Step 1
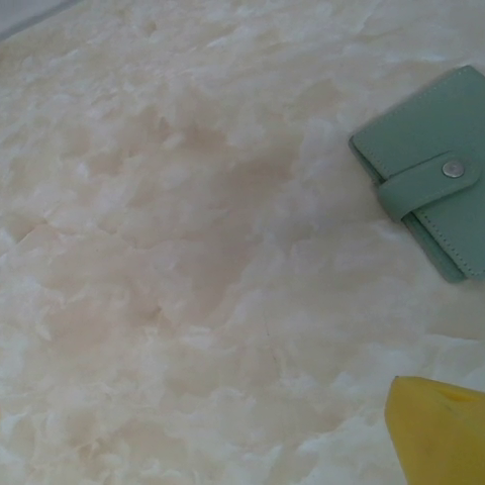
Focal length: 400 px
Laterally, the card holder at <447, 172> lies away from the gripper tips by 132 mm to the right.
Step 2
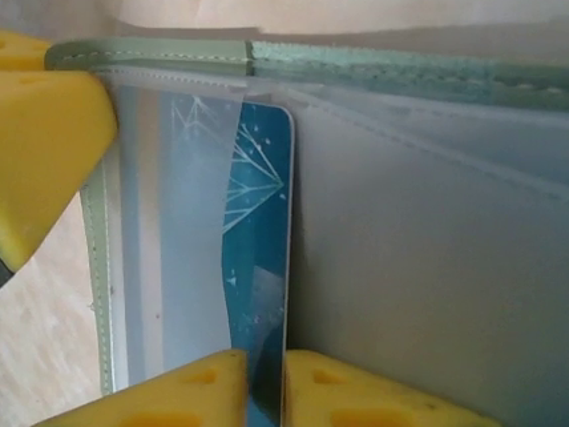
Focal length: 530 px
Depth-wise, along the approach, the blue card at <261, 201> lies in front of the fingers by 11 mm.
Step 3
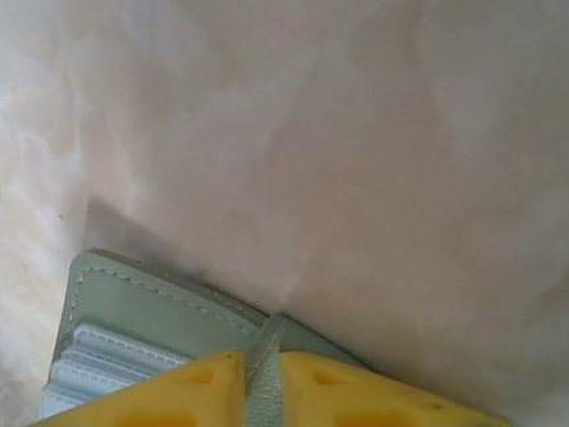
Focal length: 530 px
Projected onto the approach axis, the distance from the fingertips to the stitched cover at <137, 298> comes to 13 mm.
